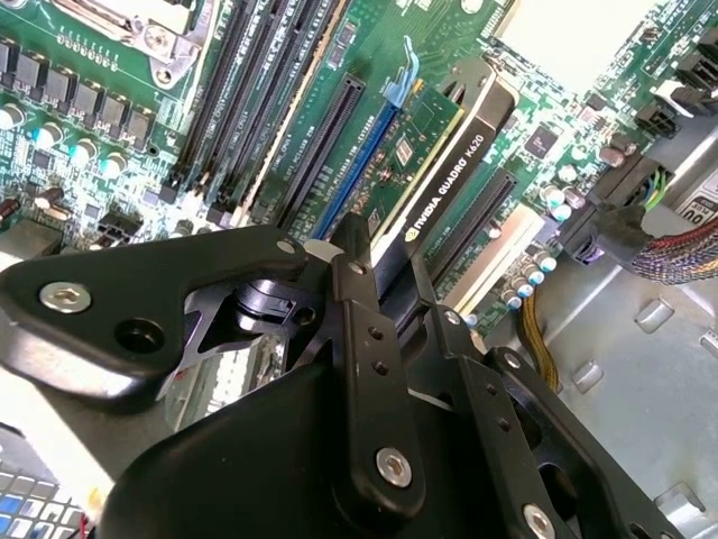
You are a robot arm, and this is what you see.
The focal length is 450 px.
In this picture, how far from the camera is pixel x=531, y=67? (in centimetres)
Approx. 18.3 centimetres

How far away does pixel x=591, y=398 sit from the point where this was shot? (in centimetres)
Approx. 19.1 centimetres

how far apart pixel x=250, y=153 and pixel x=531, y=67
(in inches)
Approx. 4.9 inches

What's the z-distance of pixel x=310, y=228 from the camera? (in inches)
Approx. 8.5 inches

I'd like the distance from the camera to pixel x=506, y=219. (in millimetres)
Approx. 215 millimetres

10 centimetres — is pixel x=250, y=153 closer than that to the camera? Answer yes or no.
No

